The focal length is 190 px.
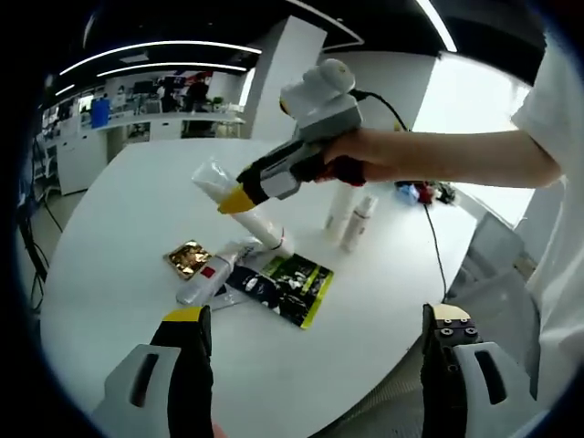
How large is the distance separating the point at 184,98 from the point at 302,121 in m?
4.247

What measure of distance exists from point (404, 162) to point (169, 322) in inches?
8.33

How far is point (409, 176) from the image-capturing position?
171 millimetres

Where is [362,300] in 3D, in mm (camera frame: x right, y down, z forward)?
(79, 116, 273)

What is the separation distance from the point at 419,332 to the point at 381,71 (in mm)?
3028

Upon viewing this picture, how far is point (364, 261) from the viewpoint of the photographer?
359mm

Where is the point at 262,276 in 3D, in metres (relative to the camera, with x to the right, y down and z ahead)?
(-0.068, 0.072, 0.256)

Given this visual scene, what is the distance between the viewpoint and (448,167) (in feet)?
0.467

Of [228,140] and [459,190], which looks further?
[459,190]

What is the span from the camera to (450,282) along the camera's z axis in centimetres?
36.8

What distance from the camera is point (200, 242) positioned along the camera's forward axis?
0.907 ft

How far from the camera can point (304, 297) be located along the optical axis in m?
0.250

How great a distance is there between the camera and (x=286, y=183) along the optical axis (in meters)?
0.182

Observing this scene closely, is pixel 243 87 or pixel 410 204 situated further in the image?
pixel 243 87

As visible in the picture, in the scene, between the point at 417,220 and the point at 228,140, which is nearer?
the point at 417,220

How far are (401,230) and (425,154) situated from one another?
0.425 m

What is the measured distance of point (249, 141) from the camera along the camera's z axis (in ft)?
3.241

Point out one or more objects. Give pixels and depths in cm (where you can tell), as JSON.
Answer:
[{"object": "gold sachet", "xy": [187, 259], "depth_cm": 23.7}, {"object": "white table", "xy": [119, 228]}]
